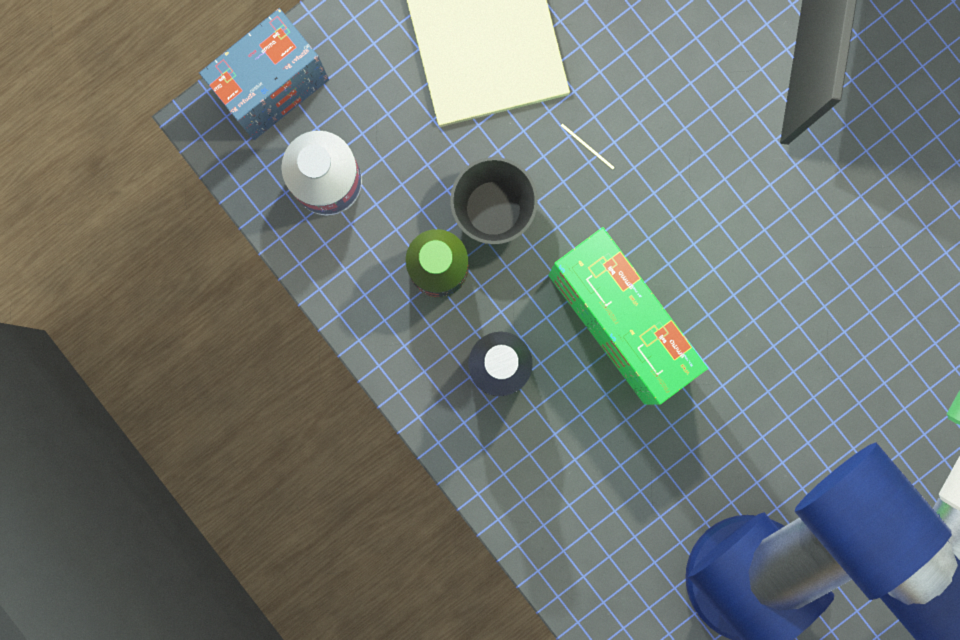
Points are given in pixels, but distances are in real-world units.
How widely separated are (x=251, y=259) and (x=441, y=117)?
36.73 inches

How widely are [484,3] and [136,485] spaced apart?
92.9 cm

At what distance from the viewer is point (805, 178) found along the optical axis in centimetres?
245.0

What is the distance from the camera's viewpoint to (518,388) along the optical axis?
90.56 inches

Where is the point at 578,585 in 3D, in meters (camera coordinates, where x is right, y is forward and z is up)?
(0.097, 2.436, -0.262)

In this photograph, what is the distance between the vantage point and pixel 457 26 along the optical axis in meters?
2.43

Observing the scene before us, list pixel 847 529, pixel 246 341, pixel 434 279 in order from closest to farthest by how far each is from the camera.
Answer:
pixel 847 529 → pixel 434 279 → pixel 246 341

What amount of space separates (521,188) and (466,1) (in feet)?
0.64

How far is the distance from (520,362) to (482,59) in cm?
33.8

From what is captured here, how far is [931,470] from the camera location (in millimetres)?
2440

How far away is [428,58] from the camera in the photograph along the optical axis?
2432mm

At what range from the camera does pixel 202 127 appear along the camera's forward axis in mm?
2451

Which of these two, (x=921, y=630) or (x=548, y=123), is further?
(x=548, y=123)

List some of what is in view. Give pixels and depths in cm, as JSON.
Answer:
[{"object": "cup", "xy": [494, 200], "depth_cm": 244.5}]

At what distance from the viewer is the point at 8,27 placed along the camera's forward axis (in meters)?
3.33

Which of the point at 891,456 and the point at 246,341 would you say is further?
the point at 246,341

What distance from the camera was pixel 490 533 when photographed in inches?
95.96

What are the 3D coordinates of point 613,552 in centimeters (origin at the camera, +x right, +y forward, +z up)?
(13.2, 243.7, -22.9)
